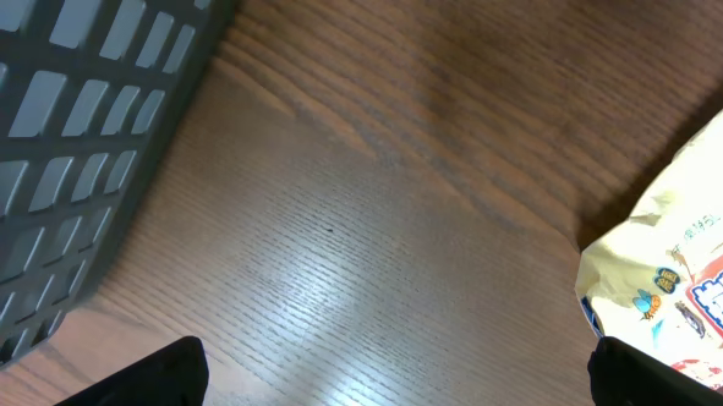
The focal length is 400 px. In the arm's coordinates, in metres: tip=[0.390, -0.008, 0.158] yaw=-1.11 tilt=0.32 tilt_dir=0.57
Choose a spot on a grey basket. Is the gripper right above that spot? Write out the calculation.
Grey basket: at (85, 146)
Going straight down, the gripper lands at: (402, 238)
Offset right in the picture ≈ -0.138 m
Offset up in the picture ≈ 0.054 m
Picture right, in the arm's axes = (cos(yaw), sin(yaw)) = (cos(-1.11), sin(-1.11)) = (0.445, -0.896)
Picture up, in the arm's axes = (-sin(yaw), cos(yaw)) = (0.896, 0.445)
Move = offset right * picture right + offset up * picture up = -0.138 * (0.445, -0.896) + 0.054 * (0.896, 0.445) = (-0.013, 0.148) m
Goal = tip + move = (0.390, -0.008) + (-0.013, 0.148) = (0.377, 0.140) m
Length of the move = sqrt((-0.013)^2 + 0.148^2) = 0.149 m
Lined up (within 0.02 m)? 0.149 >= 0.02, so no
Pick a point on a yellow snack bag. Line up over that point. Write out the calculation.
Yellow snack bag: at (697, 269)
Going straight down, the gripper lands at: (402, 238)
Offset right in the picture ≈ 0.169 m
Offset up in the picture ≈ -0.010 m
Picture right, in the arm's axes = (cos(yaw), sin(yaw)) = (cos(-1.11), sin(-1.11)) = (0.445, -0.896)
Picture up, in the arm's axes = (-sin(yaw), cos(yaw)) = (0.896, 0.445)
Move = offset right * picture right + offset up * picture up = 0.169 * (0.445, -0.896) + (-0.010) * (0.896, 0.445) = (0.066, -0.156) m
Goal = tip + move = (0.390, -0.008) + (0.066, -0.156) = (0.456, -0.164) m
Length of the move = sqrt(0.066^2 + (-0.156)^2) = 0.169 m
Lined up to begin with (within 0.02 m)? 0.169 >= 0.02, so no
